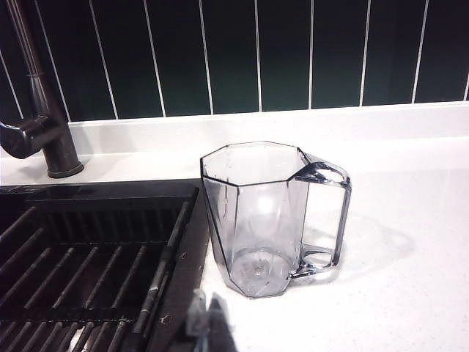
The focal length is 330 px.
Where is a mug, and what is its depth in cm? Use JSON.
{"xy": [272, 197], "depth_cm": 20.7}
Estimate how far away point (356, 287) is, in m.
0.261
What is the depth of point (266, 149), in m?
0.265
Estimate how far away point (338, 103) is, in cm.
51.6
